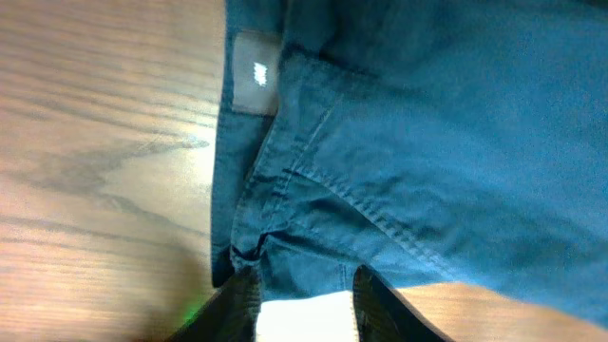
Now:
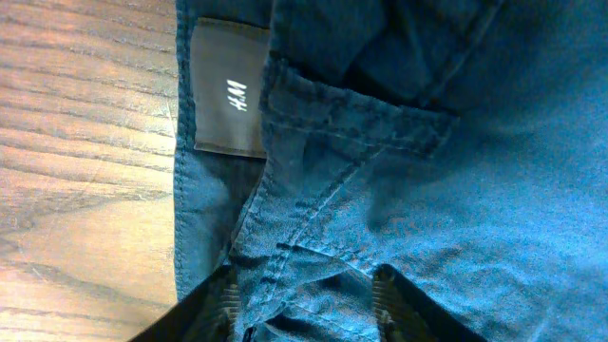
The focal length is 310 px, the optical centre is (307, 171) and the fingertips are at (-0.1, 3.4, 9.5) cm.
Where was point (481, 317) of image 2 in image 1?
[417, 224]
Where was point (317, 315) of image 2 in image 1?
[310, 230]
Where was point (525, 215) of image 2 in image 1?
[438, 148]
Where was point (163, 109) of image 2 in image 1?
[212, 84]
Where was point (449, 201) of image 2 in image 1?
[388, 137]
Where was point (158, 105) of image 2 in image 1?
[208, 81]
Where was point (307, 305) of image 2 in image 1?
[302, 221]
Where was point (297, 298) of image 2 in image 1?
[296, 217]
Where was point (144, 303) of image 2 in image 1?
[186, 230]
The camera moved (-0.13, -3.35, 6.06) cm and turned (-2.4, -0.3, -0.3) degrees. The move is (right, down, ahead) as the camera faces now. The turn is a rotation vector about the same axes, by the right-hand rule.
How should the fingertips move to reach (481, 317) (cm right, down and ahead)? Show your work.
In image 1: (417, 224)
Lens distortion: small
With the camera's turn undone = (417, 224) rotated by (2.4, 0.3, 0.3) degrees = (418, 211)
Disparity in y = 211 - 317 = -106 px
Pixels from centre = 211 - 171 = 40 px
Depth = (focal length × move down - pixels from centre × move ahead) / disparity = (310 × (-3.35) - 40 × 6.06) / (-106) = (-1038.5 - 242.4) / (-106) = -1280.9 / (-106) = 12.1 cm
Right of the camera = (x - centre x) × depth / focal length = (481 - 307) × 12.1 / 310 = 6.8 cm
Down from the camera = (y - centre y) × depth / focal length = (317 - 171) × 12.1 / 310 = 5.7 cm
Offset = (right, down, depth) - fingertips = (6.8, 5.7, 12.1) - (-0.1, 3.4, 9.5) = (6.9, 2.3, 2.6) cm
Between the fingers? no
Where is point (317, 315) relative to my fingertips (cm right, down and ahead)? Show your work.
In image 1: (310, 230)
Lens distortion: small
With the camera's turn undone = (310, 230) rotated by (2.4, 0.3, 0.3) degrees = (311, 217)
Disparity in y = 217 - 315 = -98 px
Pixels from centre = 217 - 171 = 46 px
Depth = (focal length × move down - pixels from centre × move ahead) / disparity = (310 × (-3.35) - 46 × 6.06) / (-98) = (-1038.5 - 278.76) / (-98) = -1317.26 / (-98) = 13.4 cm
Right of the camera = (x - centre x) × depth / focal length = (317 - 307) × 13.4 / 310 = 0.4 cm
Down from the camera = (y - centre y) × depth / focal length = (315 - 171) × 13.4 / 310 = 6.2 cm
Offset = (right, down, depth) - fingertips = (0.4, 6.2, 13.4) - (-0.1, 3.4, 9.5) = (0.5, 2.8, 3.9) cm
Between the fingers? no
